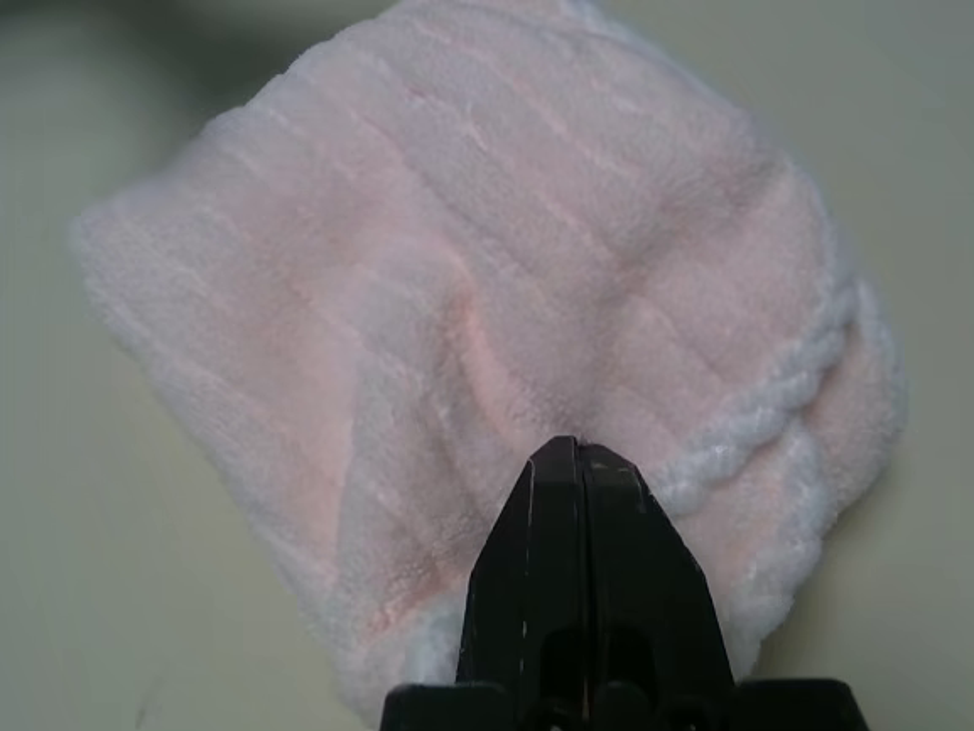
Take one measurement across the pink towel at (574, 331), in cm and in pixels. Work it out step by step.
Physical size ~ 12.7 cm
Opposite edges: (258, 533), (810, 182)
Size in pixels = sqrt((810 - 258)**2 + (533 - 182)**2) = 654 px
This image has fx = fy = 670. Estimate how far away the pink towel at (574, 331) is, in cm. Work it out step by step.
Depth = focal length * physical size / size in pixels = 670 * 12.7 / 654 = 13.0 cm
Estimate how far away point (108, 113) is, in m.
0.211
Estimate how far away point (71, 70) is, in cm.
22.0
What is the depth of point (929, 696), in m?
0.137
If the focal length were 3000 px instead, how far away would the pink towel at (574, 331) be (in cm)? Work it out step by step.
Depth = focal length * physical size / size in pixels = 3000 * 12.7 / 654 = 58.3 cm
